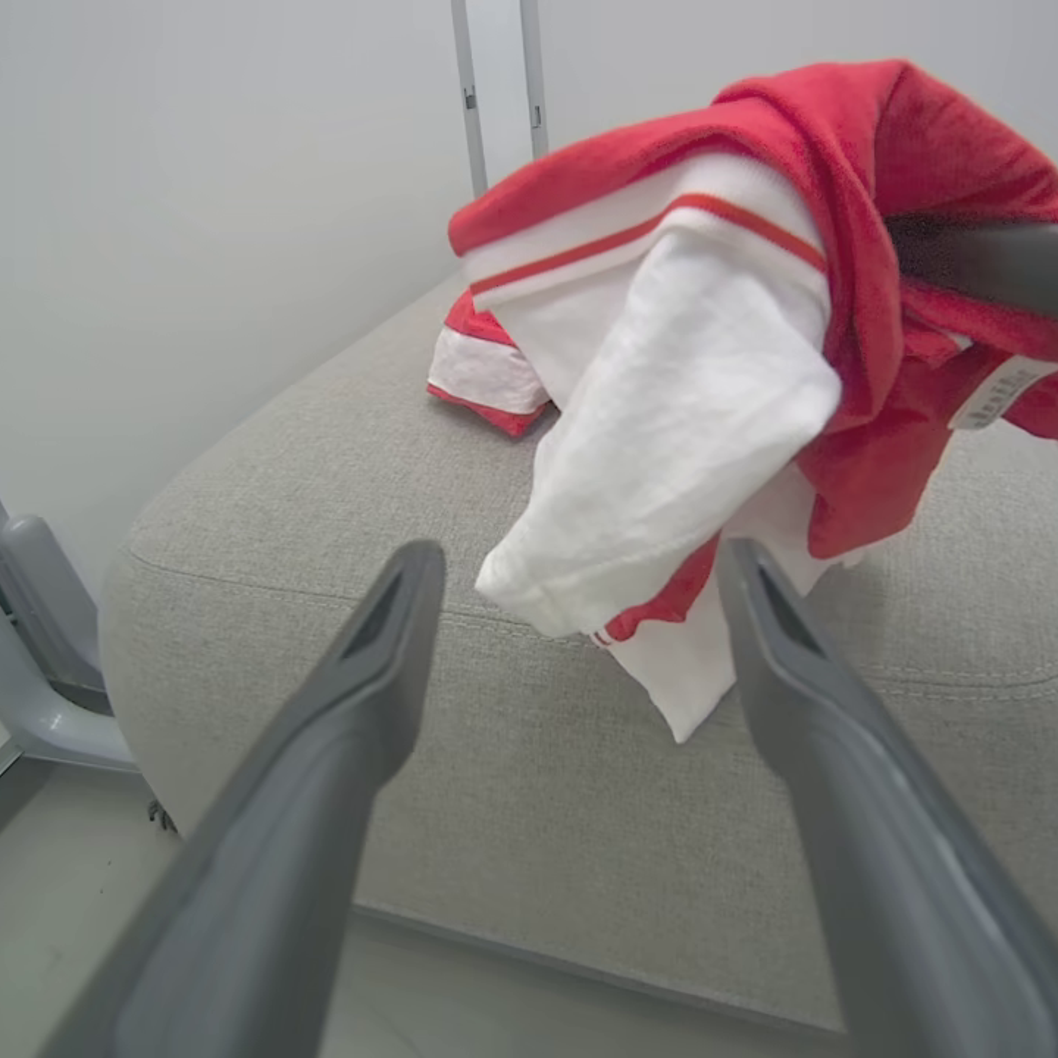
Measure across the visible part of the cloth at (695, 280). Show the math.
Real size: about 13.8 cm
Edges: (593, 139), (883, 539)
Size in pixels = sqrt((883 - 593)^2 + (539 - 139)^2) = 494 px
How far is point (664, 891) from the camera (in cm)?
32.9
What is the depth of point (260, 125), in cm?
84.2
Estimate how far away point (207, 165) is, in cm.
76.8
